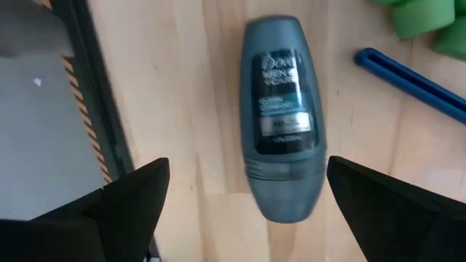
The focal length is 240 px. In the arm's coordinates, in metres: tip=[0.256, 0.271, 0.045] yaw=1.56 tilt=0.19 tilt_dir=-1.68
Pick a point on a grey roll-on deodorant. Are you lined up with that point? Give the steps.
Grey roll-on deodorant: at (281, 116)
Where the gripper would land: (257, 157)
Gap right in the picture ~ 0.011 m
Gap up in the picture ~ 0.021 m
Picture right, in the arm's axes = (cos(yaw), sin(yaw)) = (cos(1.56), sin(1.56)) = (0.011, 1.000)
Picture up, in the arm's axes = (-sin(yaw), cos(yaw)) = (-1.000, 0.011)
Move = gap right * picture right + gap up * picture up = 0.011 * (0.011, 1.000) + 0.021 * (-1.000, 0.011) = (-0.021, 0.011) m
Target = tip + move = (0.256, 0.271) + (-0.021, 0.011) = (0.235, 0.282) m
Distance to move = sqrt((-0.021)**2 + 0.011**2) = 0.024 m
Lined up (within 0.02 m)? 0.024 >= 0.02, so no
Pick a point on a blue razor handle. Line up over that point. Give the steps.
Blue razor handle: at (408, 83)
Where the gripper would land: (257, 157)
Gap right in the picture ~ 0.079 m
Gap up in the picture ~ 0.035 m
Picture right, in the arm's axes = (cos(yaw), sin(yaw)) = (cos(1.56), sin(1.56)) = (0.011, 1.000)
Picture up, in the arm's axes = (-sin(yaw), cos(yaw)) = (-1.000, 0.011)
Move = gap right * picture right + gap up * picture up = 0.079 * (0.011, 1.000) + 0.035 * (-1.000, 0.011) = (-0.034, 0.079) m
Target = tip + move = (0.256, 0.271) + (-0.034, 0.079) = (0.222, 0.350) m
Distance to move = sqrt((-0.034)**2 + 0.079**2) = 0.086 m
Already lined up (within 0.02 m)? 0.086 >= 0.02, so no
